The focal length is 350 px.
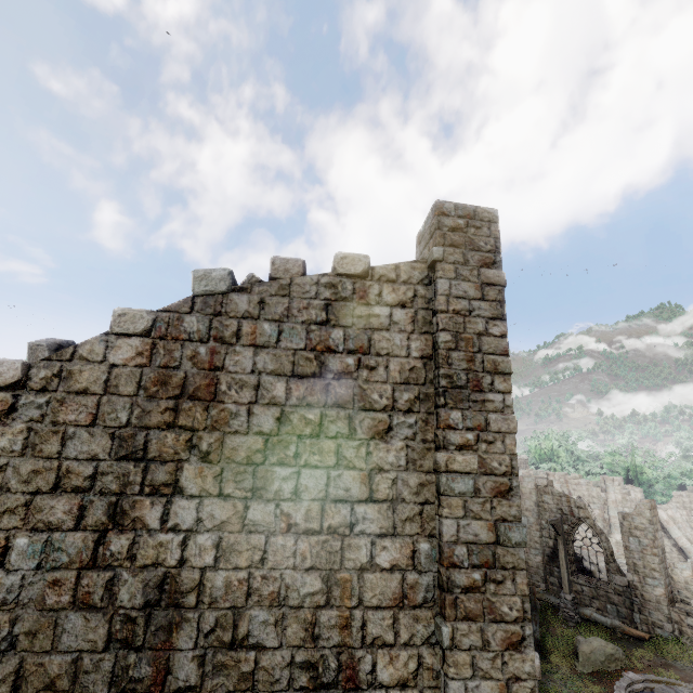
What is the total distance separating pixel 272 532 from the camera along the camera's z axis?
518 cm

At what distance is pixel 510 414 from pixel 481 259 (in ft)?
9.41

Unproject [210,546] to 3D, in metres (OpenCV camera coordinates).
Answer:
(-1.97, 2.90, 5.04)

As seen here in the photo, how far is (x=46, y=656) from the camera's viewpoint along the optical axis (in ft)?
14.6

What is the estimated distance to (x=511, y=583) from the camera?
5137 mm

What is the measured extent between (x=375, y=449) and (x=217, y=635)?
3315 millimetres

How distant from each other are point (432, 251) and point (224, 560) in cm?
605

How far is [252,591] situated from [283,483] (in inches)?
58.4

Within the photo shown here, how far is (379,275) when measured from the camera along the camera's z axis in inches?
255

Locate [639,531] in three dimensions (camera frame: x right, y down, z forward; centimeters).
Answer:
(1434, 904, 1697)

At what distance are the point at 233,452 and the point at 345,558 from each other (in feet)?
7.68

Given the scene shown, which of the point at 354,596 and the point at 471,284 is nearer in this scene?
the point at 354,596

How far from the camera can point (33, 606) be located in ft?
15.0

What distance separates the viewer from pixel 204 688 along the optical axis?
4570 mm

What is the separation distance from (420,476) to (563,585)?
18.5m

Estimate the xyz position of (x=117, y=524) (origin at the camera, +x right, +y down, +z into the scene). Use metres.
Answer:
(-3.27, 2.54, 4.95)

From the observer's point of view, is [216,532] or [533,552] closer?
[216,532]

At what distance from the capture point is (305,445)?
5.55 m

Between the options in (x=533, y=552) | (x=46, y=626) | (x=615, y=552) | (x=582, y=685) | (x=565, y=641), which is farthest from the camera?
(x=615, y=552)

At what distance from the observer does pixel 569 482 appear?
106 ft

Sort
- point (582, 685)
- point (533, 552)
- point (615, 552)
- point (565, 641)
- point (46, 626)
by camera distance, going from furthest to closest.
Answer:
1. point (615, 552)
2. point (533, 552)
3. point (565, 641)
4. point (582, 685)
5. point (46, 626)

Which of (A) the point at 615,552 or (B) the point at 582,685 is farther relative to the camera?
(A) the point at 615,552

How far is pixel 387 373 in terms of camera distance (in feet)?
19.7
